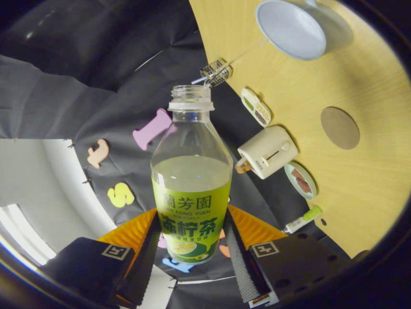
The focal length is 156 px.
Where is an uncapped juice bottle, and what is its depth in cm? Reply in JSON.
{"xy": [191, 178], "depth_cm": 9.1}
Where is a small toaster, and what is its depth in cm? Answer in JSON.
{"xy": [267, 151], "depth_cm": 48.7}
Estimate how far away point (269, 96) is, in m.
0.49
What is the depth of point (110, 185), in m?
1.05
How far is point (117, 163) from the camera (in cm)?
101.8
